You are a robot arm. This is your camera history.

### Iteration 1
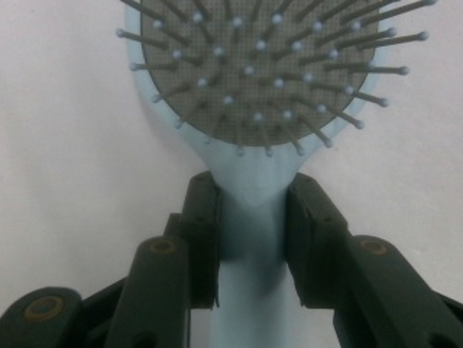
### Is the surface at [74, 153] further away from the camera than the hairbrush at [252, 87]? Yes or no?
yes

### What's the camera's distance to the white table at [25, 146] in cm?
approx. 12.4 cm

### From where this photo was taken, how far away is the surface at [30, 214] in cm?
approx. 13.0 cm


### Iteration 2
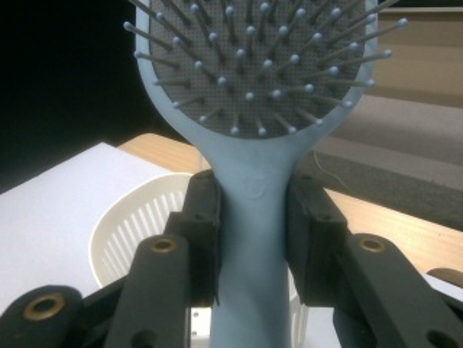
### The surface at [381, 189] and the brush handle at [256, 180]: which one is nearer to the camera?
the brush handle at [256, 180]

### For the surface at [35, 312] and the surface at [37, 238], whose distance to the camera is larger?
the surface at [37, 238]

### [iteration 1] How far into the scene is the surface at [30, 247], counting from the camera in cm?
approx. 13.4 cm

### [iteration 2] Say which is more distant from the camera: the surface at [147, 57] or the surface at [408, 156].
the surface at [408, 156]

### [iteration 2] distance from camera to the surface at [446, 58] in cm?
approx. 123.4 cm

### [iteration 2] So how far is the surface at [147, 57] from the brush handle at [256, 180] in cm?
approx. 4.5 cm

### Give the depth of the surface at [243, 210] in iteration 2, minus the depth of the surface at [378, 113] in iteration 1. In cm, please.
-2.1 cm

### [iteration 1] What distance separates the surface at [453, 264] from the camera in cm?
approx. 12.6 cm

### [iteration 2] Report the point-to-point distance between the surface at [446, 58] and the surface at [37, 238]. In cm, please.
approx. 146.9 cm

